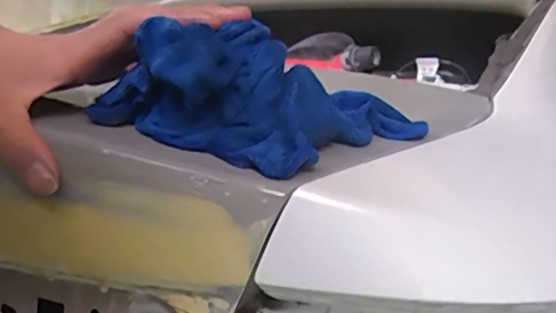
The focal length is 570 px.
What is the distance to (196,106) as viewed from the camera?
283 millimetres

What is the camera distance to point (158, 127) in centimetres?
31.2

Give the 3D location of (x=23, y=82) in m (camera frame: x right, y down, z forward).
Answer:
(-0.142, -0.041, 0.309)

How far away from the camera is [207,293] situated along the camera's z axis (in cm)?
30.6

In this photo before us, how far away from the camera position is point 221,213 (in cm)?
28.8

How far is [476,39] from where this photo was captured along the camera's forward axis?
3.764 ft

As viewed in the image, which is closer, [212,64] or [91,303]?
[212,64]

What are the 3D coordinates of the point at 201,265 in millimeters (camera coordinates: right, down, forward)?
(-41, 57, 298)

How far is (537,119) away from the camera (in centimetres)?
98.7

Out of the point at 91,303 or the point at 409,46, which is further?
the point at 409,46

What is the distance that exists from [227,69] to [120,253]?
0.12 m

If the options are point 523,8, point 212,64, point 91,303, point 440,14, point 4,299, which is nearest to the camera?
point 212,64

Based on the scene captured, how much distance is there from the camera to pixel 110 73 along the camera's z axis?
1.268ft

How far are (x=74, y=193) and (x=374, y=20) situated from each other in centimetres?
113.8

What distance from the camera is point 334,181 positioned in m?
0.30

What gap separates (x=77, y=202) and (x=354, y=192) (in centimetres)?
15.1

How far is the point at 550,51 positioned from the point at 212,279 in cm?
83.8

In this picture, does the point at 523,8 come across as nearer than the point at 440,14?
Yes

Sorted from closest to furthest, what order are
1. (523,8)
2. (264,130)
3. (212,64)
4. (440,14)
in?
(212,64) → (264,130) → (523,8) → (440,14)

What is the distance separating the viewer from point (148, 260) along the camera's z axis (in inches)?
12.04

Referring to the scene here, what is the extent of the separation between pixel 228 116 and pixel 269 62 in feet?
0.12

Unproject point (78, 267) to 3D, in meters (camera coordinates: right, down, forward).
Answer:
(-0.115, 0.064, 0.321)

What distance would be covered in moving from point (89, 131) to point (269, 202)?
11.3 centimetres
